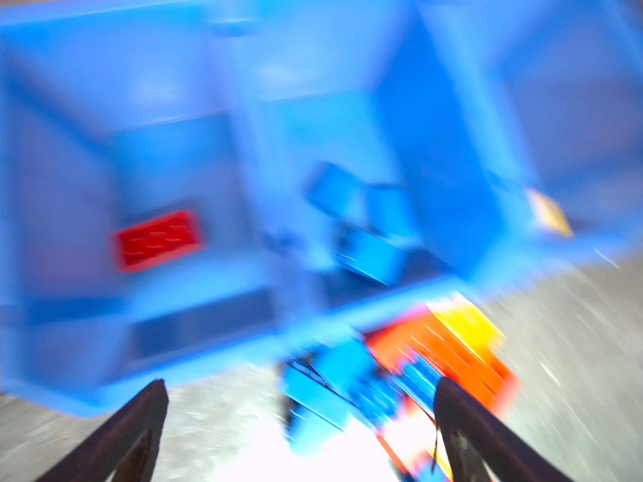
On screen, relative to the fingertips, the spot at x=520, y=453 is lower.
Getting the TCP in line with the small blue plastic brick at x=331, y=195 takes 3 cm right and 0 cm up.
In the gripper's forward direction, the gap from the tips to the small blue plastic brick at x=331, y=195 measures 19 cm.
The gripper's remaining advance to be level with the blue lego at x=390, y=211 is 19 cm.
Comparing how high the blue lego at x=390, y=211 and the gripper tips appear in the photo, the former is higher.
